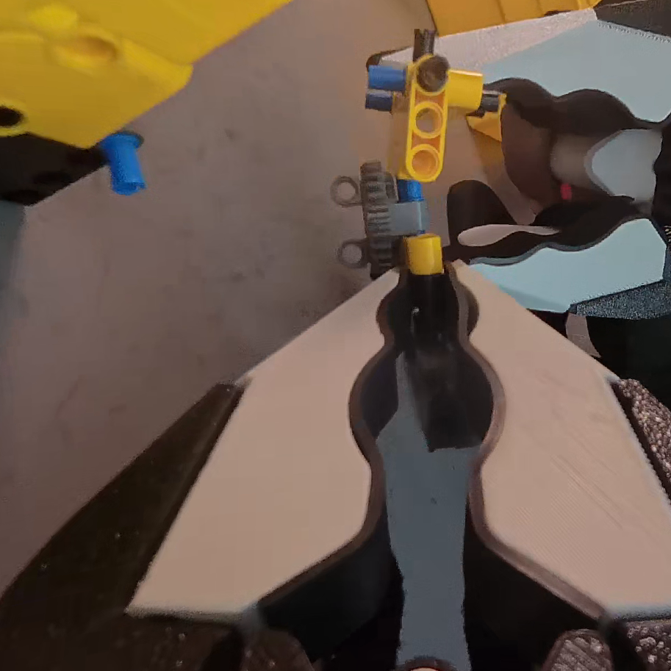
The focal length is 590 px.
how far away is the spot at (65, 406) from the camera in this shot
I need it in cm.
11.6 centimetres.
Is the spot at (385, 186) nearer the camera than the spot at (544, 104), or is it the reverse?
The spot at (385, 186).
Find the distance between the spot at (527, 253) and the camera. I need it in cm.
16.8 centimetres.
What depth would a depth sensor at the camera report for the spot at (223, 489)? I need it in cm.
8.1 centimetres.
